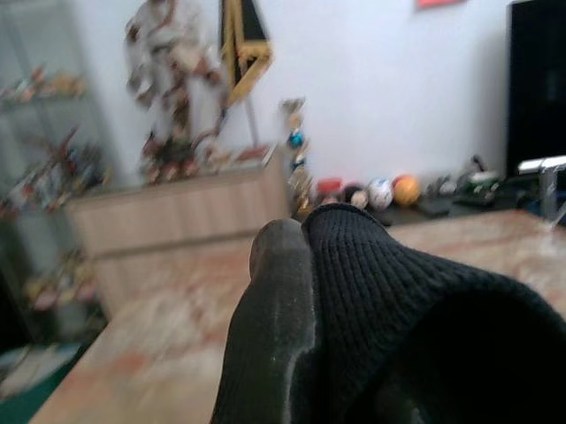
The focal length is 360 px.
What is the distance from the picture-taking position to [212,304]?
0.596 metres

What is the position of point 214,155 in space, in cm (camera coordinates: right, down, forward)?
(-23.9, -18.1, 118.3)

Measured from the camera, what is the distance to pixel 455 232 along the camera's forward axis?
0.719m

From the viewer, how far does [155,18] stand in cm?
106.1

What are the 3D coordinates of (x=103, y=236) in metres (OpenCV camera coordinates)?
(-0.496, 0.069, 0.970)

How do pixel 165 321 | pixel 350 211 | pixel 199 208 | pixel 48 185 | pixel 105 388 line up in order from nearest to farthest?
pixel 350 211 → pixel 105 388 → pixel 165 321 → pixel 199 208 → pixel 48 185

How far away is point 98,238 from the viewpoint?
38.24 inches

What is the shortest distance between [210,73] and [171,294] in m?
0.749

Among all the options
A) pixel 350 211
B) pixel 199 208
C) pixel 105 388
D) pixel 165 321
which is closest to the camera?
pixel 350 211

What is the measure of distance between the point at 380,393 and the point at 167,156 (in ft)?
3.356

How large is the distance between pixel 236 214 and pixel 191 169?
0.170 metres

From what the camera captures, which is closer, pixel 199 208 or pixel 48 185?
pixel 199 208

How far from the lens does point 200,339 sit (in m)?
0.504

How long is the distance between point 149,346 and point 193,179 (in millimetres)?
487

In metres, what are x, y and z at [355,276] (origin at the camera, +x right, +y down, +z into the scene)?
(0.012, 0.012, 0.065)

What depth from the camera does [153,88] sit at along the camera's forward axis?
1115 millimetres

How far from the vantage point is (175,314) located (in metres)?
0.585

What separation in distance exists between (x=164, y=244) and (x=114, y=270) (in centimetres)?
17.7

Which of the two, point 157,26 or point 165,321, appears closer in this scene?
point 165,321

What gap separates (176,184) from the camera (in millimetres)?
912

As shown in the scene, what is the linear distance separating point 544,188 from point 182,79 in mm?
1008

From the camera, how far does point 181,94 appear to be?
1113mm

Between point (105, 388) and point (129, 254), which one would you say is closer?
point (105, 388)
